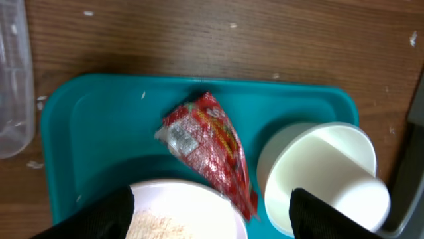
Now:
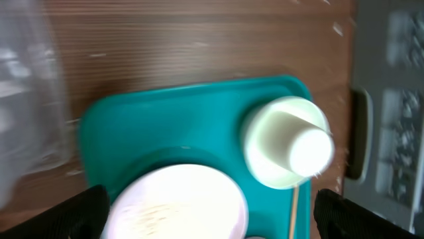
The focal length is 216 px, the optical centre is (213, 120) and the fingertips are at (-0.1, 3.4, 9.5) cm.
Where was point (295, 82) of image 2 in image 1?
[345, 100]
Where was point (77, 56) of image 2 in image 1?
[57, 9]
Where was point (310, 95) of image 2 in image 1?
[358, 119]
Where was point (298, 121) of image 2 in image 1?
[342, 159]
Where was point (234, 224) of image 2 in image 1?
out of view
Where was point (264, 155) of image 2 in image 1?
[285, 194]
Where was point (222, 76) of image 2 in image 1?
[252, 74]
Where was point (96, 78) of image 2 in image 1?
[81, 45]
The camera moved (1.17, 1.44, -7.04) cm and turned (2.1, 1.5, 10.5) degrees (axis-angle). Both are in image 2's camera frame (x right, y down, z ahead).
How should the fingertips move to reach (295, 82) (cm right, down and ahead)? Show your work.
Match in image 1: (345, 100)
Lens distortion: small
Without the rotation = (345, 100) rotated by (-2.1, -1.5, -10.5) degrees = (332, 85)
Disparity in x = 332 − 295 = 37 px
Pixels from centre = 332 − 213 = 119 px
Depth = (focal length × move right − pixels from centre × move ahead) / disparity = (216 × 1.17 − 119 × (-7.04)) / 37 = (252.72 − (-837.76)) / 37 = 1090.48 / 37 = 29.5 cm
Right of the camera = (x − centre x) × depth / focal length = (295 − 213) × 29.5 / 216 = 11.2 cm
Down from the camera = (y − centre y) × depth / focal length = (82 − 120) × 29.5 / 216 = -5.2 cm
From the fingertips = (right, down, depth) − fingertips = (11.2, -5.2, 29.5) − (-0.1, 3.4, 9.5) = (11.3, -8.6, 20.0) cm
Is that point where the fingertips would close? no
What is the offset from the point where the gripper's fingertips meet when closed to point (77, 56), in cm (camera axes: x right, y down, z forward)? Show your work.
Match in image 1: (57, 9)
Lens distortion: small
Without the rotation = (57, 9) rotated by (-2.1, -1.5, -10.5) degrees = (34, 47)
Disparity in x = 34 − 77 = -43 px
Pixels from centre = 34 − 213 = -179 px
Depth = (focal length × move right − pixels from centre × move ahead) / disparity = (216 × 1.17 − (-179) × (-7.04)) / (-43) = (252.72 − 1260.16) / (-43) = -1007.44 / (-43) = 23.4 cm
Right of the camera ≈ -14.9 cm
Down from the camera ≈ -7.1 cm
From the fingertips = (right, down, depth) − fingertips = (-14.9, -7.1, 23.4) − (-0.1, 3.4, 9.5) = (-14.8, -10.5, 13.9) cm
Is that point where the fingertips would close? no
